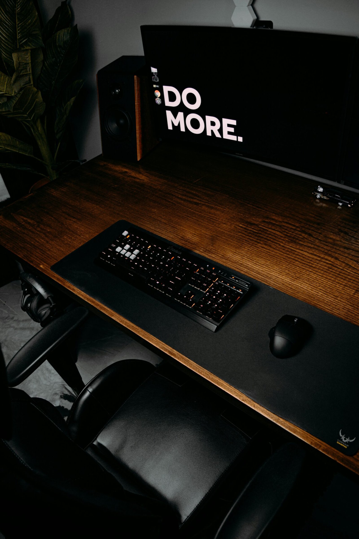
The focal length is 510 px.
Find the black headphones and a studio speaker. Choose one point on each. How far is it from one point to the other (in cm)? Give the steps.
Black headphones: pixel (37, 299), depth ≈ 167.1 cm
Studio speaker: pixel (125, 109), depth ≈ 176.4 cm
Offset in the image plane ≈ 70.9 cm
Depth offset = 176.4 − 167.1 = 9.3 cm
Straight-line distance = √(offset in the image plane² + depth offset²) = √(70.9² + 9.3²) = 71.5 cm
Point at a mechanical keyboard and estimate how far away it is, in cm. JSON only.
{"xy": [175, 276], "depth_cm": 135.4}
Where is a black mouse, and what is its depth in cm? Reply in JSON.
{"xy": [288, 336], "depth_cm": 118.1}
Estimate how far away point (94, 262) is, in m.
1.462
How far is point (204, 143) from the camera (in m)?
1.689
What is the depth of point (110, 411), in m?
1.381
